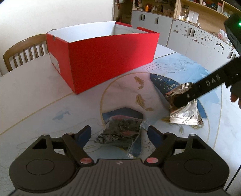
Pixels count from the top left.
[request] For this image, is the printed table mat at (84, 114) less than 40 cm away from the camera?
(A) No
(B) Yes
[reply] B
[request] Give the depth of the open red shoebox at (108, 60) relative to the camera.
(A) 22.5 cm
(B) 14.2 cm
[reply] A
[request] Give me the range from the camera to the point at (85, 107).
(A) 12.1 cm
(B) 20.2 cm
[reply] B
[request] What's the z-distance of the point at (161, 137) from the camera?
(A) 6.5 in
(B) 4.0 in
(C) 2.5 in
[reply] B
